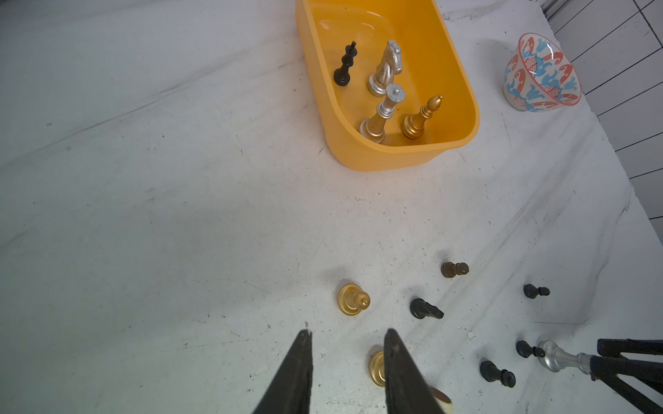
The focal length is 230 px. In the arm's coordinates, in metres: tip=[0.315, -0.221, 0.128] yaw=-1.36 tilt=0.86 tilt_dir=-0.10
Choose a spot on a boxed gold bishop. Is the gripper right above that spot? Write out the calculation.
Boxed gold bishop: at (418, 120)
Spot straight below the gripper: (298, 316)
Offset right in the image ≈ 0.120 m
Offset up in the image ≈ 0.192 m
Image right, in the arm's axes = (cos(yaw), sin(yaw)) = (cos(-1.36), sin(-1.36)) = (0.209, -0.978)
Image up, in the arm's axes = (-sin(yaw), cos(yaw)) = (0.978, 0.209)
Move = offset right × image right + offset up × image up = 0.120 × (0.209, -0.978) + 0.192 × (0.978, 0.209) = (0.213, -0.077) m
New position = tip + move = (0.315, -0.221) + (0.213, -0.077) = (0.528, -0.298) m
Distance to move = √(0.213² + (-0.077)²) = 0.226 m
Lined up (within 0.02 m)? 0.226 ≥ 0.02, so no
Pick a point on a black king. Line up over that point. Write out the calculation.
Black king: at (344, 65)
Spot straight below the gripper: (298, 316)
Offset right in the image ≈ 0.030 m
Offset up in the image ≈ 0.237 m
Image right, in the arm's axes = (cos(yaw), sin(yaw)) = (cos(-1.36), sin(-1.36)) = (0.209, -0.978)
Image up, in the arm's axes = (-sin(yaw), cos(yaw)) = (0.978, 0.209)
Move = offset right × image right + offset up × image up = 0.030 × (0.209, -0.978) + 0.237 × (0.978, 0.209) = (0.238, 0.020) m
New position = tip + move = (0.315, -0.221) + (0.238, 0.020) = (0.553, -0.201) m
Distance to move = √(0.238² + 0.020²) = 0.239 m
Lined up already (within 0.02 m)? 0.239 ≥ 0.02, so no
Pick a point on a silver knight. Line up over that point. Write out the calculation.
Silver knight: at (385, 67)
Spot straight below the gripper: (298, 316)
Offset right in the image ≈ 0.076 m
Offset up in the image ≈ 0.241 m
Image right, in the arm's axes = (cos(yaw), sin(yaw)) = (cos(-1.36), sin(-1.36)) = (0.209, -0.978)
Image up, in the arm's axes = (-sin(yaw), cos(yaw)) = (0.978, 0.209)
Move = offset right × image right + offset up × image up = 0.076 × (0.209, -0.978) + 0.241 × (0.978, 0.209) = (0.252, -0.024) m
New position = tip + move = (0.315, -0.221) + (0.252, -0.024) = (0.567, -0.245) m
Distance to move = √(0.252² + (-0.024)²) = 0.253 m
Lined up already (within 0.02 m)? 0.253 ≥ 0.02, so no
